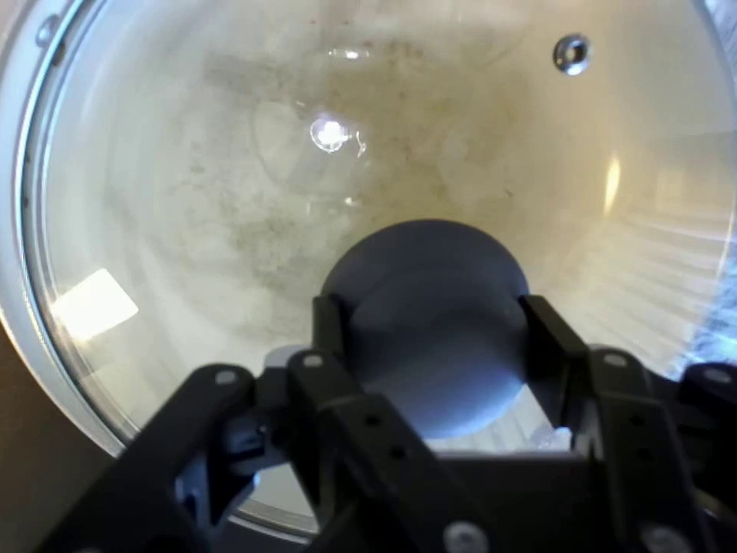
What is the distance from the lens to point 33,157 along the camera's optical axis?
0.578ft

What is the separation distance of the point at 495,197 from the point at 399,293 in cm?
13.1

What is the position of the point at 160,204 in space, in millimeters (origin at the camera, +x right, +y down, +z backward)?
(-96, -33, -253)

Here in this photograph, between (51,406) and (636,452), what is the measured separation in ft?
1.024

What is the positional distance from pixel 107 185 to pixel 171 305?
0.065m

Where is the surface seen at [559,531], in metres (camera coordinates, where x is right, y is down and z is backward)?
(0.027, 0.037, -0.083)

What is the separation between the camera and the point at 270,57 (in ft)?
0.761

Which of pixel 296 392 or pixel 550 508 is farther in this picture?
pixel 296 392

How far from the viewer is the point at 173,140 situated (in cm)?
24.2

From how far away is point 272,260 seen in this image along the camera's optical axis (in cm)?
27.3

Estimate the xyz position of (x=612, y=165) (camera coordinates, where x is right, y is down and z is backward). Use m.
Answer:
(0.106, -0.049, -0.255)

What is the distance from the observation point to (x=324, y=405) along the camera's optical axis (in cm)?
10.2

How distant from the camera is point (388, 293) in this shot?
0.153 metres

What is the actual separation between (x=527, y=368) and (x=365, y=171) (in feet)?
0.428

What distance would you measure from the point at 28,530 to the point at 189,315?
0.683 ft

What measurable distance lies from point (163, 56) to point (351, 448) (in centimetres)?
19.2

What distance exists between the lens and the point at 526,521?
84mm

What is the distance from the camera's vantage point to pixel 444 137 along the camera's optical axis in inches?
10.04

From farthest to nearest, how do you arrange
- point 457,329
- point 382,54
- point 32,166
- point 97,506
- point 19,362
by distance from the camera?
point 19,362 > point 382,54 > point 32,166 > point 457,329 > point 97,506

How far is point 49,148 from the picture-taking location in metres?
0.184

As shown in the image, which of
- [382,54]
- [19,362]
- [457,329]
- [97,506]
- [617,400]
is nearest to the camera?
[97,506]

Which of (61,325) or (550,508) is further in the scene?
(61,325)

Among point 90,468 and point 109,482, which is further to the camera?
point 90,468
